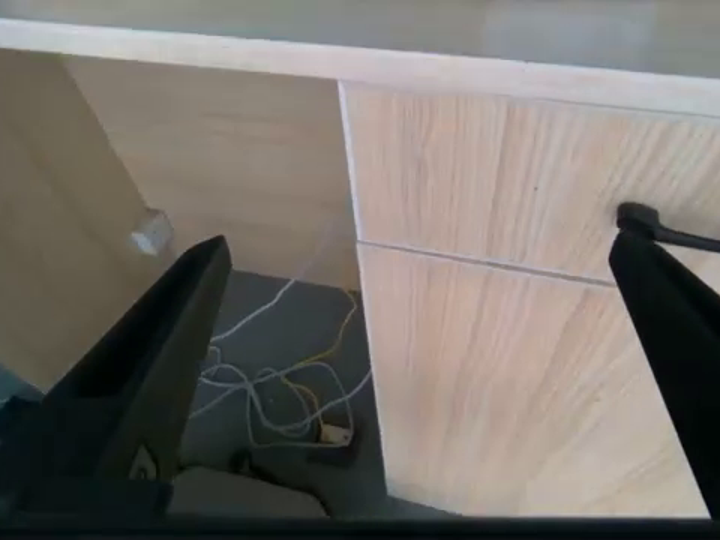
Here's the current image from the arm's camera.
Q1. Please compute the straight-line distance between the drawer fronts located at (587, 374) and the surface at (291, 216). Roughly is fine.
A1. Approx. 94cm.

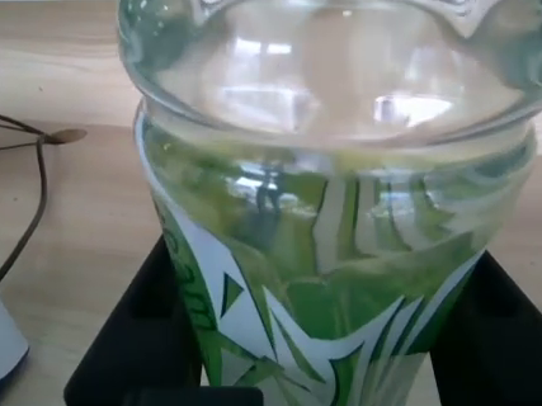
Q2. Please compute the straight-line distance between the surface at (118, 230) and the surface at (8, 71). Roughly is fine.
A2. Approx. 36cm.

